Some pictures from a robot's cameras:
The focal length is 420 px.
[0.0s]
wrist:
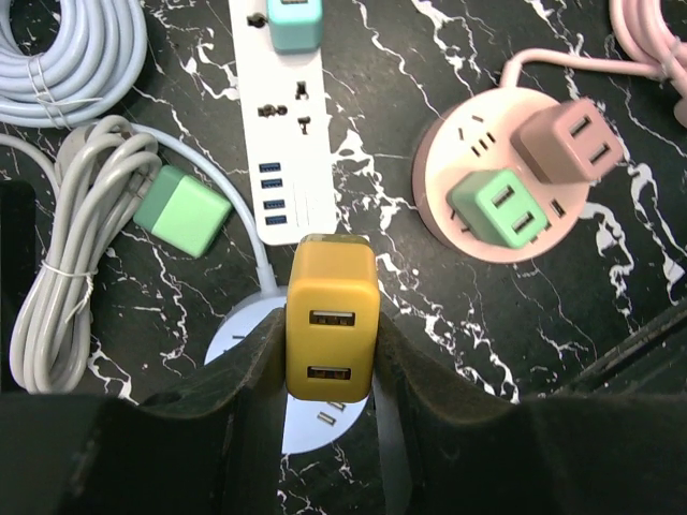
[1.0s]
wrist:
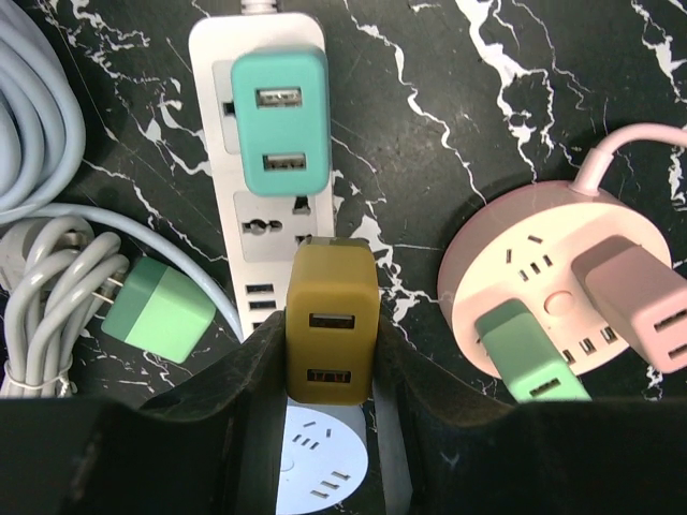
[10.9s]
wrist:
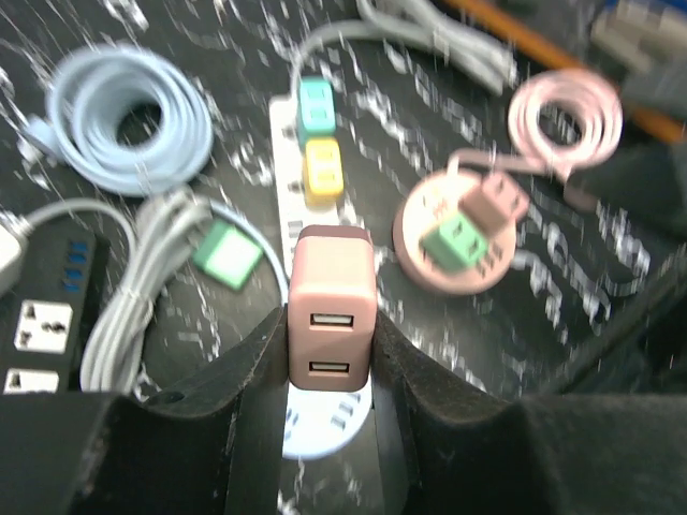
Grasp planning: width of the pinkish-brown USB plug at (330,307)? ~25 mm
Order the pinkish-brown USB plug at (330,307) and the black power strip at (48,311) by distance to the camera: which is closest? The pinkish-brown USB plug
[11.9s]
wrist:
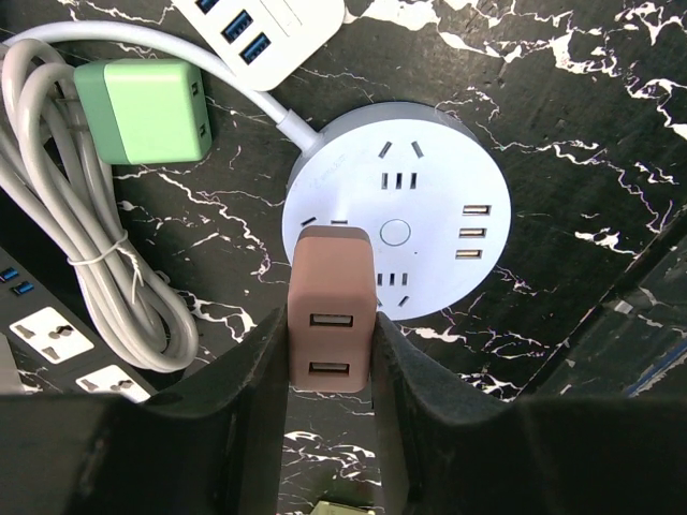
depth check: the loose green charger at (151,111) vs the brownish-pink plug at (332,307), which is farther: The loose green charger
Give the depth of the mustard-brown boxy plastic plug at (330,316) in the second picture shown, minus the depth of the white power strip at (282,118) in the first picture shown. -128 mm
